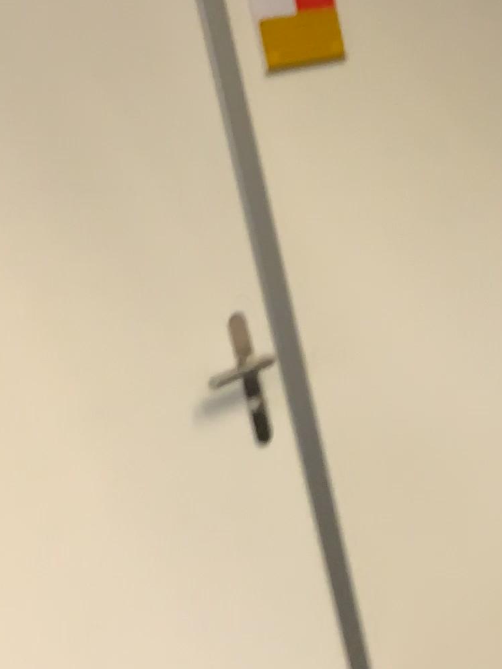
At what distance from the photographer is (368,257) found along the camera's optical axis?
6.69ft

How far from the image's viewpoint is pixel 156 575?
170cm

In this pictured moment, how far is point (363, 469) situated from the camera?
2028 millimetres

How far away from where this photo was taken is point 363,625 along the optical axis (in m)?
2.02

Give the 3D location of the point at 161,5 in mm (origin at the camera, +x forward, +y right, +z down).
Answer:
(1717, -138, -510)

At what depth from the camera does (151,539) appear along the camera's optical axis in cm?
170

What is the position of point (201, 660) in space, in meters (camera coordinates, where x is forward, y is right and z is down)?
(1.76, -0.08, 0.53)

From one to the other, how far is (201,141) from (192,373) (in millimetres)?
374

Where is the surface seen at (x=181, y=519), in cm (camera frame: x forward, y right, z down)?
(174, -11, 30)

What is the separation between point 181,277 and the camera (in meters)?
1.74

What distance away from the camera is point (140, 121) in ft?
5.55

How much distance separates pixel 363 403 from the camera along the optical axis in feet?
6.66

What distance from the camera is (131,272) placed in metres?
1.68
